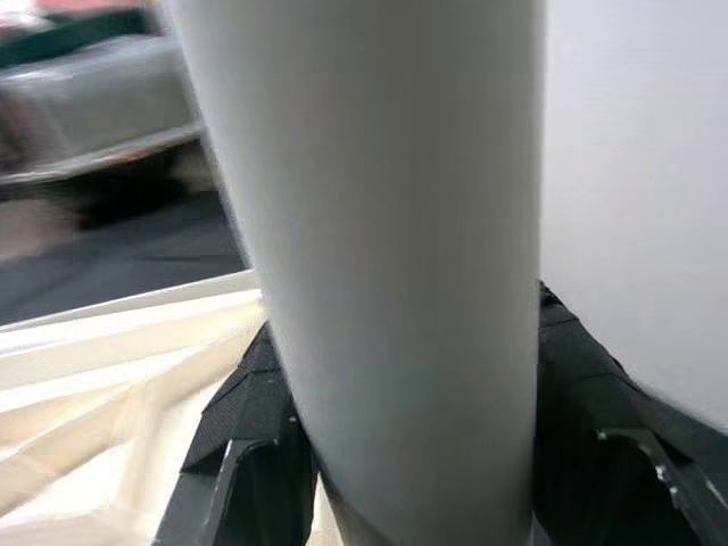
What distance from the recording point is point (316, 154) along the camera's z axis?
0.047 m

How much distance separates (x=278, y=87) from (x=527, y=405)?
0.049 metres

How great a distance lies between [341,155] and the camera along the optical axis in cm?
4.7

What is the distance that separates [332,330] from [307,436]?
2.0 cm

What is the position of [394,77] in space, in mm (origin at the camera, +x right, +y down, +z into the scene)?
(3, -18, 43)

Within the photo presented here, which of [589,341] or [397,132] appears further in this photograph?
[589,341]

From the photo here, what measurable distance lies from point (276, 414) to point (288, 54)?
45mm

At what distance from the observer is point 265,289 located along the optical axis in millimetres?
58

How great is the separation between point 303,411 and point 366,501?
0.015 metres

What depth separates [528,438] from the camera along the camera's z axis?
63 millimetres

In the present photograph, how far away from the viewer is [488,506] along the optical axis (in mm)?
62

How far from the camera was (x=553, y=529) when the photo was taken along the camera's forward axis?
67 millimetres

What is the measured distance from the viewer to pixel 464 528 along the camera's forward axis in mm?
63

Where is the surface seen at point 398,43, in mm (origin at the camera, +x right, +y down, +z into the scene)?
(3, -20, 42)

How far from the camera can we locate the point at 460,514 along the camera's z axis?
0.201 feet

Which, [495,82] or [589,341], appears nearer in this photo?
[495,82]

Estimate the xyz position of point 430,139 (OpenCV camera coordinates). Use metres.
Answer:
(0.007, -0.013, 0.046)

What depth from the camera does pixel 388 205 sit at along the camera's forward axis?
4.9 centimetres

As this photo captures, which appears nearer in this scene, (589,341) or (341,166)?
(341,166)

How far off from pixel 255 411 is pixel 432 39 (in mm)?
51
